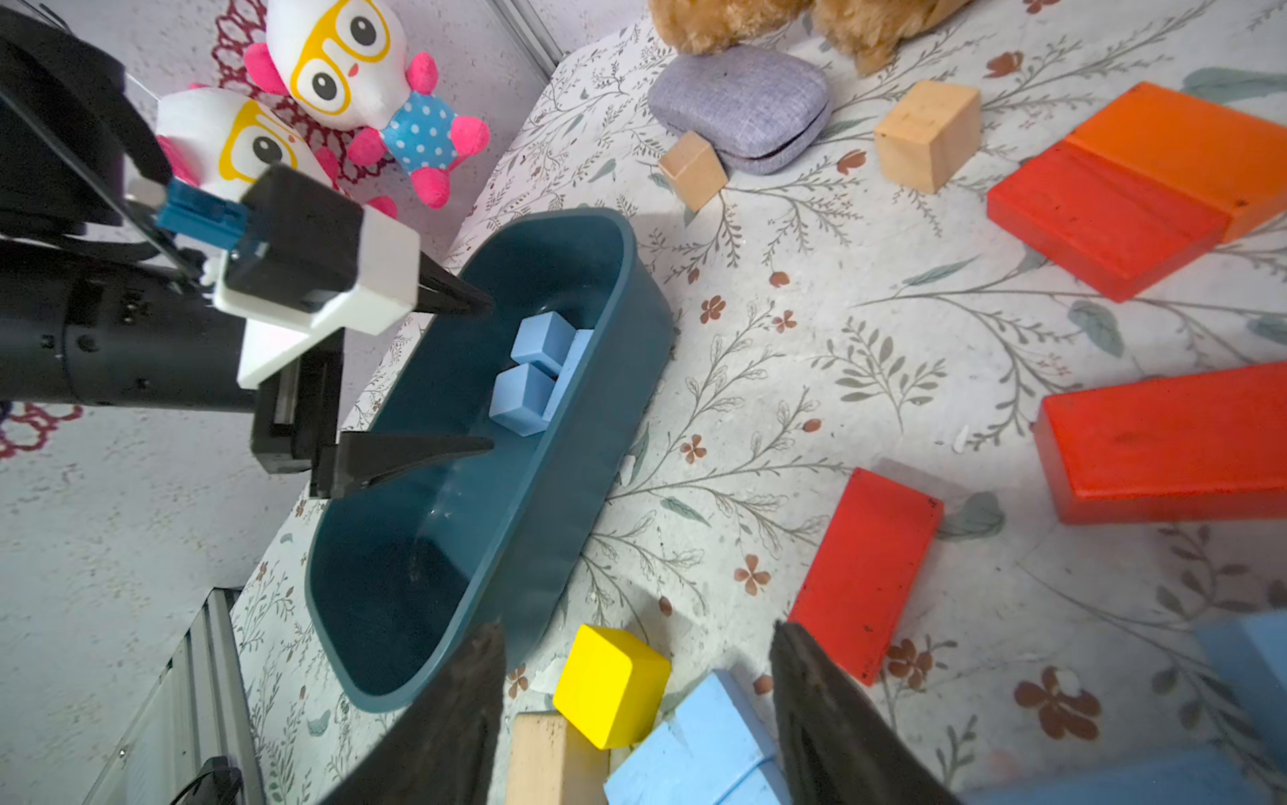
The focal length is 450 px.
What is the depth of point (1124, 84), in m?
0.18
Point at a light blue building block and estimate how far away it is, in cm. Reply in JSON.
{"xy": [520, 392], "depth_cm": 27.7}
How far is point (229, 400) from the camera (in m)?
0.20
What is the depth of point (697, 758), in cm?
15.5
